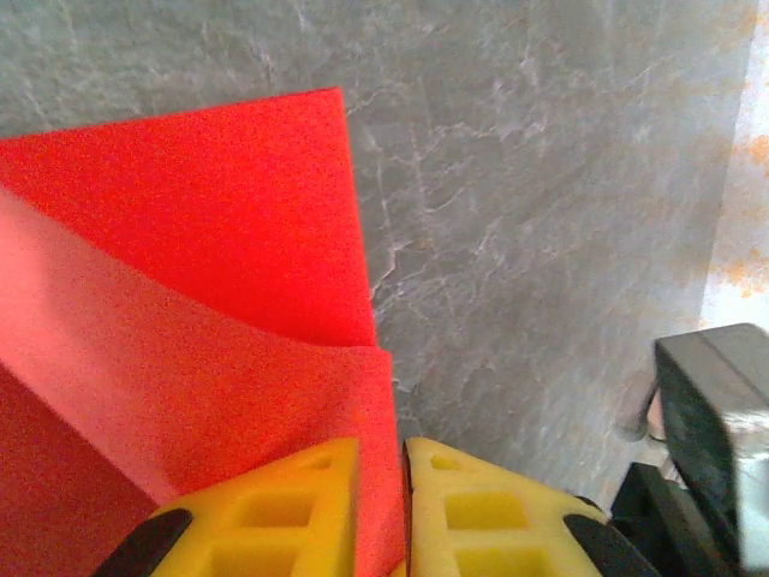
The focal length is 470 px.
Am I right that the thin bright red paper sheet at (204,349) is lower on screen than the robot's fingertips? No.
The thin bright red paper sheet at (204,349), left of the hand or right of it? In the photo, the thin bright red paper sheet is found to the left of the gripper.
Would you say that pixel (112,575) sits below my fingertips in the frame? Yes.
